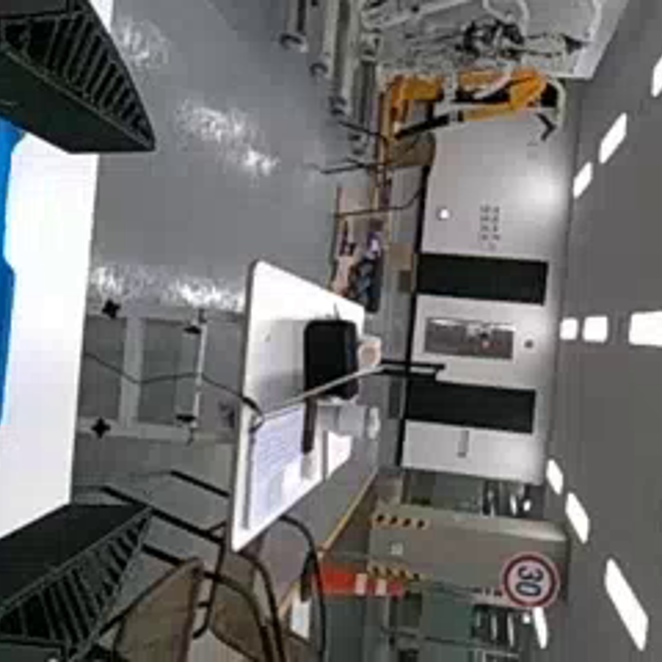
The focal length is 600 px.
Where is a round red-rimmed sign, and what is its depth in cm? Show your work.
Position in the image: (530, 583)
Endpoints: (503, 580), (558, 580)
Size in the image = 558 - 503 = 55 px
Physical size ≈ 43.3 cm
Distance from the camera = focal length × physical size / size in the image = 600 × 43.3 / 55 = 472.4 cm
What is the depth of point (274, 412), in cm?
131.1
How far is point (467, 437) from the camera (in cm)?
961.5
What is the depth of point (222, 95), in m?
2.563
